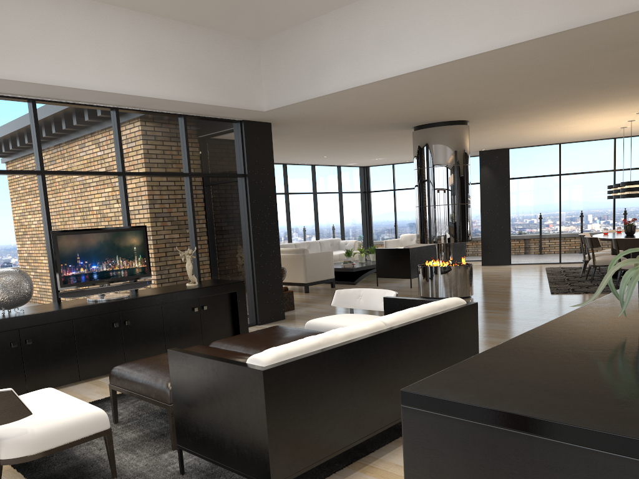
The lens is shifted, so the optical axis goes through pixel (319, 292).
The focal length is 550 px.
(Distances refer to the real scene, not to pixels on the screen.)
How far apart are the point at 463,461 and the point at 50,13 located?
17.9 feet

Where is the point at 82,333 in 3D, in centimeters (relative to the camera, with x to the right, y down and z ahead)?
(-223, 39, 518)

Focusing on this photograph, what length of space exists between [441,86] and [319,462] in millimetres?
4599

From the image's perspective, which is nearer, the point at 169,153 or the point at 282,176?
the point at 169,153

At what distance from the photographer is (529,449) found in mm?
933

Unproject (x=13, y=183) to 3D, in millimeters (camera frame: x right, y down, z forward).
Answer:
(-2961, -1057, 5330)

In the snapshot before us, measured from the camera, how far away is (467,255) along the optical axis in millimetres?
14730

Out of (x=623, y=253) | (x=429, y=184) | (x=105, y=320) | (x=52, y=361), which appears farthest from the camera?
(x=429, y=184)

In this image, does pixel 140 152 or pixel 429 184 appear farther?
pixel 429 184

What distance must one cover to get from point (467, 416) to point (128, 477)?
2667 mm

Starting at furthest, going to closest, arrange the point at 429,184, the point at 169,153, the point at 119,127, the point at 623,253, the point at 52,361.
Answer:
the point at 429,184 → the point at 169,153 → the point at 119,127 → the point at 52,361 → the point at 623,253

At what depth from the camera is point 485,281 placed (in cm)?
1056

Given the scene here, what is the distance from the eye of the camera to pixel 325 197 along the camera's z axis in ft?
46.9

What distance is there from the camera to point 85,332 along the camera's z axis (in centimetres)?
520

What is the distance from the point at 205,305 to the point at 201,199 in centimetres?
150

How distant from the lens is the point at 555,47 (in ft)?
15.5

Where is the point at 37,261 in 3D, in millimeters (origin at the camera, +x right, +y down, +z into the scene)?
(-2830, -313, 5520)

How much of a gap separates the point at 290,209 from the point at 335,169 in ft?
6.50

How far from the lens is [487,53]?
4.78 metres

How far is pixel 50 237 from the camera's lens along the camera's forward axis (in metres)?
5.55

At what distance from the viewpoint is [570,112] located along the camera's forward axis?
8.24m

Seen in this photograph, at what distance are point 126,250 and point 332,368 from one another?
361 cm

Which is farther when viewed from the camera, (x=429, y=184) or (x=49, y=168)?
(x=429, y=184)
